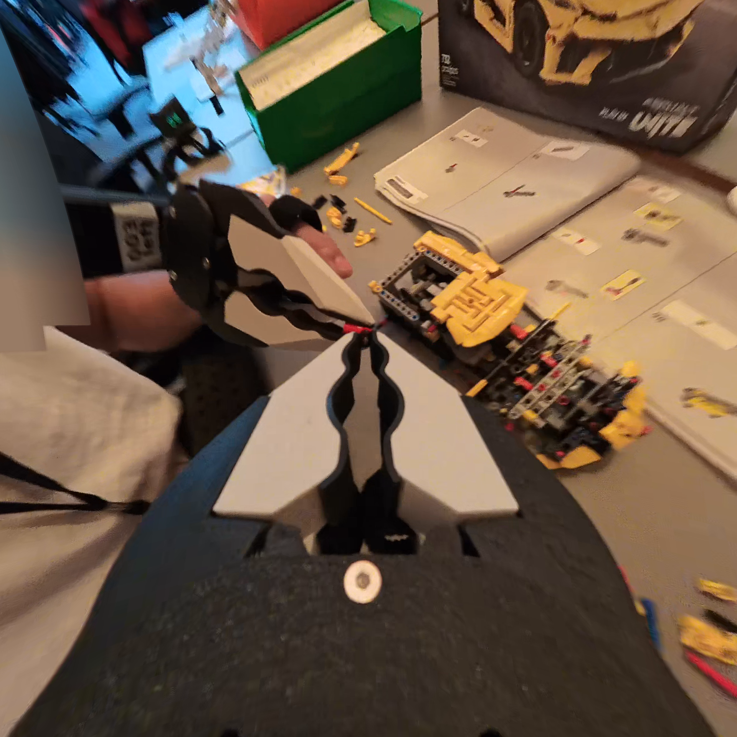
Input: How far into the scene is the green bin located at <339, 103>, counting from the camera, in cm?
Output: 48.5 centimetres.
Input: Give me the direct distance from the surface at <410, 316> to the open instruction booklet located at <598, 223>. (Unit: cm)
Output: 22.2 centimetres.
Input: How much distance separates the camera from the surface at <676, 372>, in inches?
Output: 9.7 inches.
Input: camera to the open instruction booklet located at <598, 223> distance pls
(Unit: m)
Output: 0.319 metres.
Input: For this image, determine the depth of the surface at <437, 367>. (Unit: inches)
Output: 12.2 inches.
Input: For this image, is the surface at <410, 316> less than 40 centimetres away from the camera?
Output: Yep.
